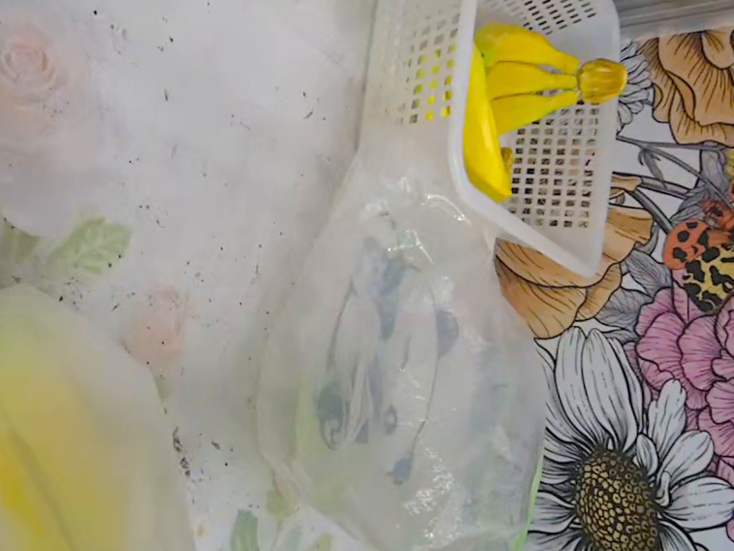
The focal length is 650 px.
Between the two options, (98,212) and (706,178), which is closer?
(98,212)

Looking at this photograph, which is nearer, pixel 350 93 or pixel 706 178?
pixel 350 93

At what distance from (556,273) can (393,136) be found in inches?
16.09

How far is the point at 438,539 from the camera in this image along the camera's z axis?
1.557 ft

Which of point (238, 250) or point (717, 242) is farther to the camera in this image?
point (717, 242)

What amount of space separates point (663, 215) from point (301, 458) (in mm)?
514

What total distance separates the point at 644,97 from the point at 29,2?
715 millimetres

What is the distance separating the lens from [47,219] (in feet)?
0.99

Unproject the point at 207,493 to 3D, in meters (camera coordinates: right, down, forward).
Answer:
(-0.103, 0.129, 0.405)

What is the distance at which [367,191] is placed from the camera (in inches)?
20.28

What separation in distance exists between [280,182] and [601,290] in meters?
0.48

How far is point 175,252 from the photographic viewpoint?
373 mm

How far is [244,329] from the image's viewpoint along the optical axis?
16.76 inches

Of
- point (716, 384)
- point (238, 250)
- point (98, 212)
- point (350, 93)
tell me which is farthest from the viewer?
point (716, 384)

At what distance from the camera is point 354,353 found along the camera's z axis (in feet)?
1.73

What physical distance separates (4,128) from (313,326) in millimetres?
260

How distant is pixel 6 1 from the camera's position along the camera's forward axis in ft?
0.91

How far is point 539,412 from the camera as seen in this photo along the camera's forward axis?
0.63 m

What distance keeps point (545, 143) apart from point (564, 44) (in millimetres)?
101

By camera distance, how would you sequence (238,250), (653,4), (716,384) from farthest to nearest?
(653,4)
(716,384)
(238,250)

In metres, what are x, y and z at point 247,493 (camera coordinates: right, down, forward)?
(-0.084, 0.137, 0.436)

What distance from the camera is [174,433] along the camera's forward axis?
1.240 feet

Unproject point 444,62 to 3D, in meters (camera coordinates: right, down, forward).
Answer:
(0.048, -0.135, 0.454)
